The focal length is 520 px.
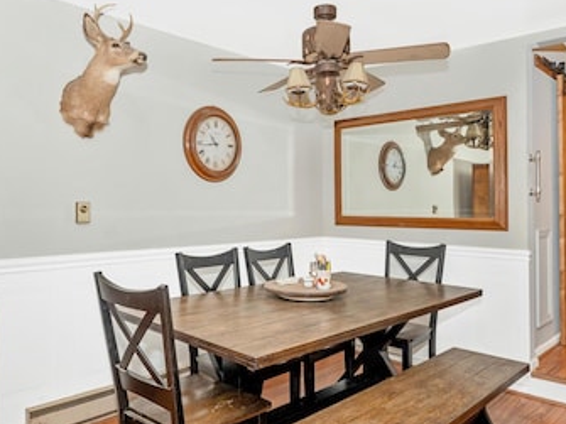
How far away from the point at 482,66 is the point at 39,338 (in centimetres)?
347

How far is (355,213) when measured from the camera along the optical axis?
4657mm

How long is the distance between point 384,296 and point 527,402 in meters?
1.43

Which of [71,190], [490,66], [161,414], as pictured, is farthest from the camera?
[490,66]

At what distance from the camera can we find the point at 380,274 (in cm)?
443

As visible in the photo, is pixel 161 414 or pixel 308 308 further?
pixel 308 308

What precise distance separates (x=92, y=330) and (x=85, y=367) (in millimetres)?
221

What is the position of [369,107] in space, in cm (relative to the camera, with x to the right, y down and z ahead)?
(73, -90, 448)

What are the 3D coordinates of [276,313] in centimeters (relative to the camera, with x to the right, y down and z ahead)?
(-4, 49, 247)

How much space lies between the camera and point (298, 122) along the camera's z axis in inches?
181

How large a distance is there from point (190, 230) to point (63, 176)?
1000mm

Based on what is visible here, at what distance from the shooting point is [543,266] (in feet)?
13.6

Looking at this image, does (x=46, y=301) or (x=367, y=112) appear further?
(x=367, y=112)

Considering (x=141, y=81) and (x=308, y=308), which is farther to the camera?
(x=141, y=81)

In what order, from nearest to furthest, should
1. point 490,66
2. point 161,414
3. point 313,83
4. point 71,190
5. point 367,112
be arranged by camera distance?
point 161,414
point 313,83
point 71,190
point 490,66
point 367,112

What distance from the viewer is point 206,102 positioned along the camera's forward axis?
12.3ft

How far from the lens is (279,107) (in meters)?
4.41

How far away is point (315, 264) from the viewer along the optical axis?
115 inches

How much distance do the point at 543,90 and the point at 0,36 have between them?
384cm

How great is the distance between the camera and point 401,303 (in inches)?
106

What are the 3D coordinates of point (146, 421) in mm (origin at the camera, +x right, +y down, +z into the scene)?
(-559, 850, 2064)

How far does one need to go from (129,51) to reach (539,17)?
101 inches

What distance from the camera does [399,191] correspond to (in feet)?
14.3
